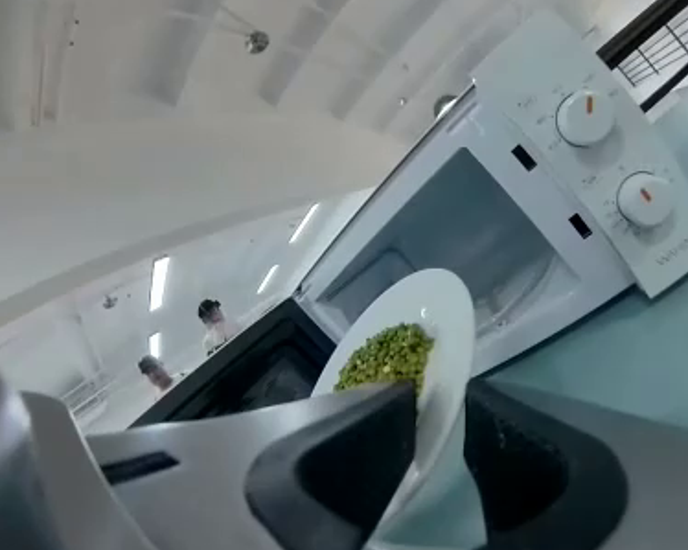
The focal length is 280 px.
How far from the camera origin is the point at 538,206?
19.4 centimetres

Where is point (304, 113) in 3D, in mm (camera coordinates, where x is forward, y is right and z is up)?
(3864, -705, 2359)

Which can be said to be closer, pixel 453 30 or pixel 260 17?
pixel 260 17

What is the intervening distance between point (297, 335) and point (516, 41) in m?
0.390

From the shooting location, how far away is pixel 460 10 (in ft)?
9.565

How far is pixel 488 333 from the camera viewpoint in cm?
30.1

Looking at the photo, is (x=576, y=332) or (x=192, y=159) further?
(x=192, y=159)

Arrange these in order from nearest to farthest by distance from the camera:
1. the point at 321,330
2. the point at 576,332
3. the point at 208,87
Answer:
the point at 576,332 < the point at 321,330 < the point at 208,87

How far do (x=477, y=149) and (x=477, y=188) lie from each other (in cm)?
28.4

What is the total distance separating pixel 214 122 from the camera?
2877 millimetres

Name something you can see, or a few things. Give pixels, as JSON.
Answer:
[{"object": "plate", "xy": [438, 326]}]

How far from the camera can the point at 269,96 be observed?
3334 mm

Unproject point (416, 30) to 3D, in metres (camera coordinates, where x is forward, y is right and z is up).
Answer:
(3.169, 0.828, 3.674)

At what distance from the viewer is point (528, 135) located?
152 millimetres

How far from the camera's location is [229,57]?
8.144 ft

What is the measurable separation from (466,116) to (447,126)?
0.060 ft

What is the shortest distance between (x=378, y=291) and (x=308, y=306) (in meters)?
0.160

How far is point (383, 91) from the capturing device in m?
4.043
